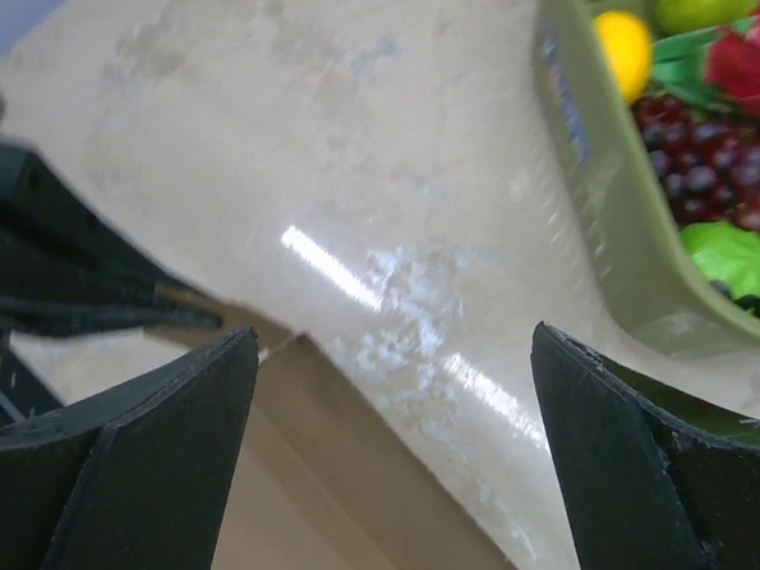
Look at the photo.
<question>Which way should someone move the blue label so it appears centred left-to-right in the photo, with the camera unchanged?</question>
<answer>left</answer>
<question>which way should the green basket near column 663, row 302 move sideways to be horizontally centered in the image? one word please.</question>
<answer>left</answer>
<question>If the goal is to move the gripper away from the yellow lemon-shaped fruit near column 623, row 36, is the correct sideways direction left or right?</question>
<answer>left</answer>
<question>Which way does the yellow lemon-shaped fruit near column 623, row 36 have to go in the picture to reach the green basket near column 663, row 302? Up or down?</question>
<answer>down</answer>
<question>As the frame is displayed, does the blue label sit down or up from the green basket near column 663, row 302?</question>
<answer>up</answer>
